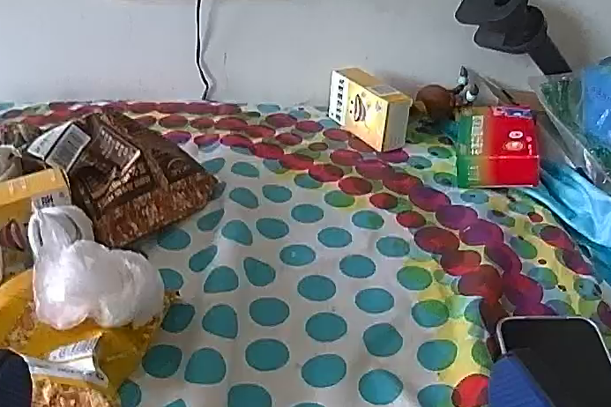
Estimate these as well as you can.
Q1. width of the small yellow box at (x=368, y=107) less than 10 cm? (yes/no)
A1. yes

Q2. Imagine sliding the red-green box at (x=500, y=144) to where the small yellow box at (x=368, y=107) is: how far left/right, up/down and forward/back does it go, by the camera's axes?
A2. 11 cm left / 4 cm up / 6 cm forward

